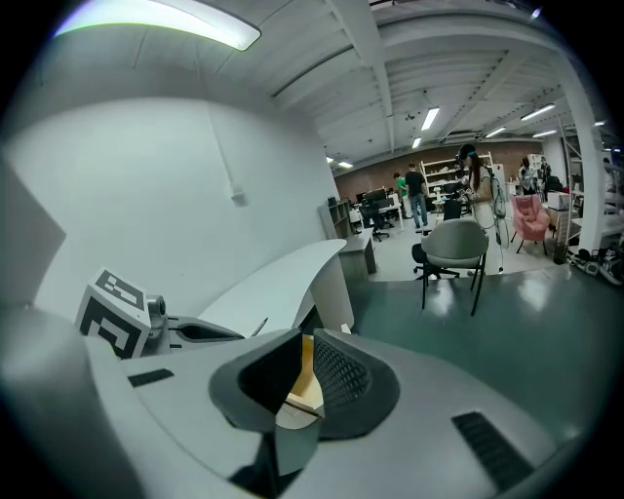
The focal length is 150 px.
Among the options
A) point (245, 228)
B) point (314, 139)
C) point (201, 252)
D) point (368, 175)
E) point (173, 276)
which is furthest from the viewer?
point (368, 175)

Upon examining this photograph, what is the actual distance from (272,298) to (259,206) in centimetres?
79.6

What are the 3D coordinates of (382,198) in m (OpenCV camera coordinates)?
(2.000, -1.573, 3.630)

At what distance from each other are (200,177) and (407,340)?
1791 millimetres

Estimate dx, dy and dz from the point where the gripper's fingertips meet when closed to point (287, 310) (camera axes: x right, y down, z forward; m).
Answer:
(-0.069, 0.136, 0.389)

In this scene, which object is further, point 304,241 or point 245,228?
point 304,241

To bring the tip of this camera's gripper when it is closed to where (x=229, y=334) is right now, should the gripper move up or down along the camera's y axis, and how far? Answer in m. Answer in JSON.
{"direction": "down", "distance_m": 0.062}

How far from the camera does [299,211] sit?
4.936 feet

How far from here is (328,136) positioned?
9.186ft

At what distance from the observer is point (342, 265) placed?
1.89 meters

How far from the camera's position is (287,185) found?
1375 mm

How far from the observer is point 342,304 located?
3.608ft

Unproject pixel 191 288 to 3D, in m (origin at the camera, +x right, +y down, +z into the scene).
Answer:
(-0.635, 0.178, 0.668)

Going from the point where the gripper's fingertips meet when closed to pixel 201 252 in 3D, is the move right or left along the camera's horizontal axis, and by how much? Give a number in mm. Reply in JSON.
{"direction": "left", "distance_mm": 604}

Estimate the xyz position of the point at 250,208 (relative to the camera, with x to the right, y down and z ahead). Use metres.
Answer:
(-0.436, -0.356, 1.023)

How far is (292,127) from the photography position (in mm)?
1528

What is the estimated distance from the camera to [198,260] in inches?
28.16

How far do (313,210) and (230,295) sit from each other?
4.394 feet

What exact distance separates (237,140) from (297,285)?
3.929ft

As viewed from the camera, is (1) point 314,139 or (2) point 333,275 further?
(1) point 314,139

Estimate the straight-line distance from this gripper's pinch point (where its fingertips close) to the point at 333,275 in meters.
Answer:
0.93

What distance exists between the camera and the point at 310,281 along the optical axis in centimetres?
64.0

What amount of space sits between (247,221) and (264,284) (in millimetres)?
501

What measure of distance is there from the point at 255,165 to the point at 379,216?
3.33 meters

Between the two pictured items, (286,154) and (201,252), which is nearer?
(201,252)

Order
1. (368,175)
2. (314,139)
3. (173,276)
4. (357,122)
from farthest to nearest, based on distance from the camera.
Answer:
(368,175) > (357,122) > (314,139) > (173,276)

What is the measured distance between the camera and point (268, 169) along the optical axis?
1191 mm
